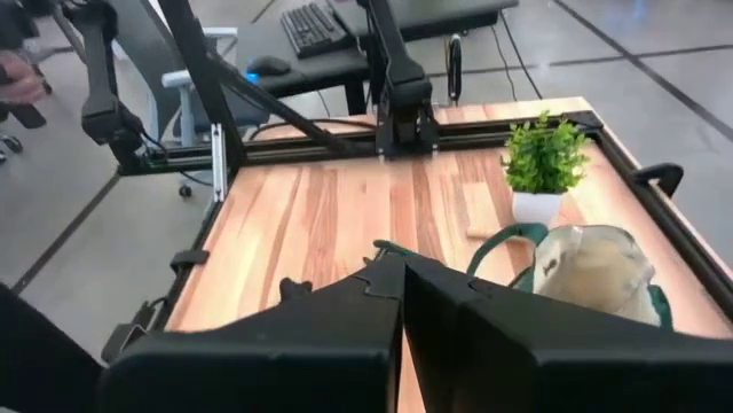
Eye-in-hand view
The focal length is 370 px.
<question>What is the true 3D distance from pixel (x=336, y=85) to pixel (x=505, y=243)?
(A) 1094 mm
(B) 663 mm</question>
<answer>B</answer>
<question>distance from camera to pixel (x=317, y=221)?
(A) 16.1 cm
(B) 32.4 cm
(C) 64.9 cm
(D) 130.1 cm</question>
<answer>C</answer>
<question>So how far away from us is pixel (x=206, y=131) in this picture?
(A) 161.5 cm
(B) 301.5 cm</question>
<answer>A</answer>
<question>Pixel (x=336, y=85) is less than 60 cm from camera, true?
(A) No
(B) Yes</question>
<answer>A</answer>
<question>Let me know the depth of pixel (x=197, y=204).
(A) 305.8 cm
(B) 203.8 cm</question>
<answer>B</answer>
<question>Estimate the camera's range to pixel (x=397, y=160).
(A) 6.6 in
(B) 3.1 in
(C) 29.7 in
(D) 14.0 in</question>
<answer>C</answer>
